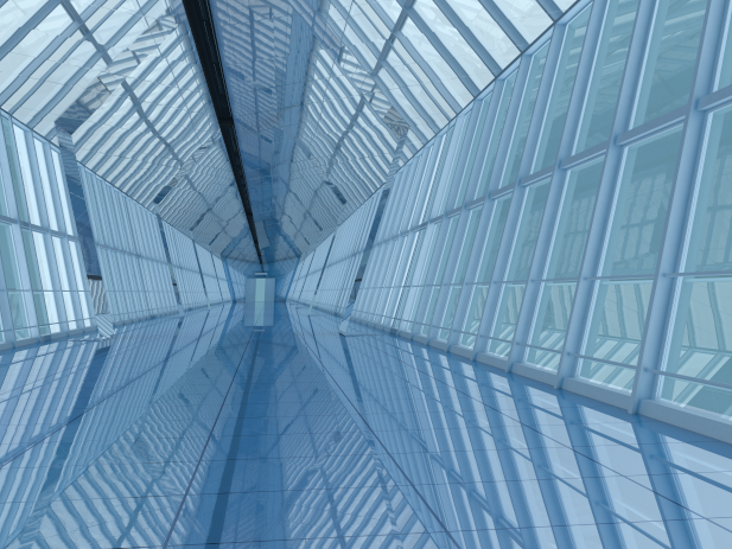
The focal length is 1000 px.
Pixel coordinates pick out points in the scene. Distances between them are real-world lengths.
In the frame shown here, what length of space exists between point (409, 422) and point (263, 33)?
5.57 metres

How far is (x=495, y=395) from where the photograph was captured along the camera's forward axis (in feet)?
30.1

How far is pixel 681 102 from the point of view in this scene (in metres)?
31.0

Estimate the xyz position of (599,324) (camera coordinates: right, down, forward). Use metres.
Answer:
(5.74, 1.19, 25.91)

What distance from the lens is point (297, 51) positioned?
12639 millimetres

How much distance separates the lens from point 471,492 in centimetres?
491

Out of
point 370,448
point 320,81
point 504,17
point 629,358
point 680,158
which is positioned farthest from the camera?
point 629,358

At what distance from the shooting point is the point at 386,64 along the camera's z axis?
14.6 meters

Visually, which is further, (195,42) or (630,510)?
(195,42)

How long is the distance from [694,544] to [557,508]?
76 cm

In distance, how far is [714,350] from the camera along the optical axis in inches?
1161

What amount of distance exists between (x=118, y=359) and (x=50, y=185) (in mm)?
7755

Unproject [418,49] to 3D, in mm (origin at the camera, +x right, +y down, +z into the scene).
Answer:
(702, -3045, 13927)

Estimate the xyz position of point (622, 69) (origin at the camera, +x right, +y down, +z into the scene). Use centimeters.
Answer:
(788, -603, 3036)

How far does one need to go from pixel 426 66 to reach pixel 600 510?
1166 centimetres

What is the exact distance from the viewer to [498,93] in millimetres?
17815

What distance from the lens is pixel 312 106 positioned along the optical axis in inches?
672

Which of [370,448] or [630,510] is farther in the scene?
[370,448]

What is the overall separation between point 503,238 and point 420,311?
6120 millimetres

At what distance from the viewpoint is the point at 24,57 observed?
1461 cm

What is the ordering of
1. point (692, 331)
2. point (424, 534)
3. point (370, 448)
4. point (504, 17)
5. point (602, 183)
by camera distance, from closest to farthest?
point (424, 534)
point (370, 448)
point (602, 183)
point (504, 17)
point (692, 331)

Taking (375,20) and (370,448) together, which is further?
(375,20)

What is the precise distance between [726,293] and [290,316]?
17.0 meters
